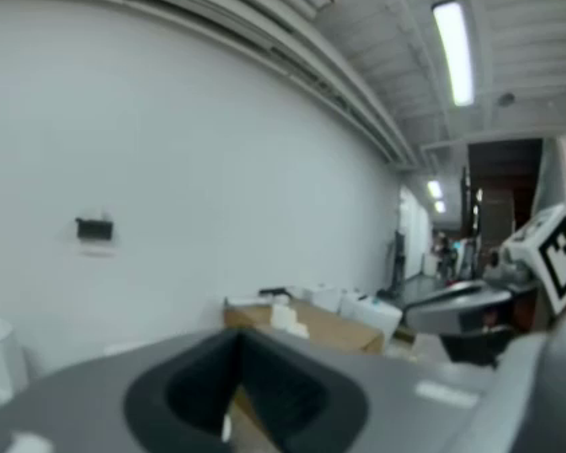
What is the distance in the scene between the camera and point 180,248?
1036 mm

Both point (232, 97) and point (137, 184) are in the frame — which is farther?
point (232, 97)

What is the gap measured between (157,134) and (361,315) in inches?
95.15

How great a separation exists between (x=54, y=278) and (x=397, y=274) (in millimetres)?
4235

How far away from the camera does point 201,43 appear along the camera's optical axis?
1064mm

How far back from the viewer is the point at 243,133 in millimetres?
1335

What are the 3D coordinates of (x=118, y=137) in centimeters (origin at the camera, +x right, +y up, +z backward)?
(-81.9, 47.5, -76.6)

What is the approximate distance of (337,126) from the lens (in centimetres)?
226.9

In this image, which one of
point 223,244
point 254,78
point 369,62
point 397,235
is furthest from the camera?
point 397,235

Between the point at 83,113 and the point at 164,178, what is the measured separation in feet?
1.863

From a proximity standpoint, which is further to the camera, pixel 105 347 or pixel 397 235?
pixel 397 235

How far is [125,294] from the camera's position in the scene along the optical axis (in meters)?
0.812

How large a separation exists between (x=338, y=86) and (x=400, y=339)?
2994 mm

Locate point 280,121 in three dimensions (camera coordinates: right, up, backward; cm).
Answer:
(0.9, 88.2, -159.9)

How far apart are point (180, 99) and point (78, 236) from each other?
38.10 inches

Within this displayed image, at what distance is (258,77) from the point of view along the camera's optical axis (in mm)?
1425

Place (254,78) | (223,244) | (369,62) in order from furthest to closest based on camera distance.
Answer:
(369,62) → (254,78) → (223,244)

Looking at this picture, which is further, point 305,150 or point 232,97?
point 305,150

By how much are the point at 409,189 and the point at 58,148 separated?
566.1cm

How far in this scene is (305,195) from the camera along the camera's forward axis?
71.54 inches

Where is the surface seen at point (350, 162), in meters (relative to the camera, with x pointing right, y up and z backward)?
(0.852, 0.778, -2.465)

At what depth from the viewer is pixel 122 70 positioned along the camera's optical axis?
2.392ft

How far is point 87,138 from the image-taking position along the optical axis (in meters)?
0.653
